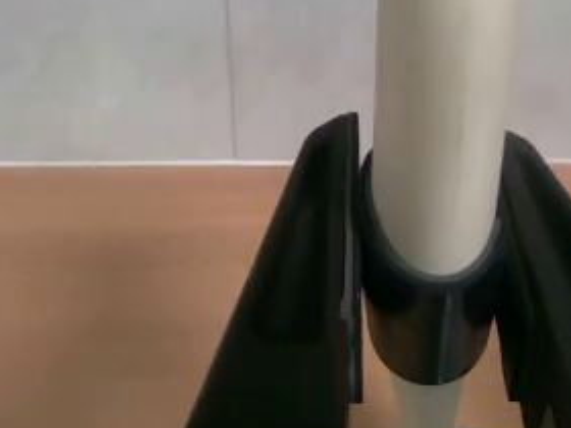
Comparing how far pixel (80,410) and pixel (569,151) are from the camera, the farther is pixel (569,151).
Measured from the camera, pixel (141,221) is 65.1 centimeters away.
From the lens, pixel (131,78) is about 68.1 centimeters away.
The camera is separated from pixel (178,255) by 62.2 centimeters.
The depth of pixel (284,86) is 68.7 centimeters.
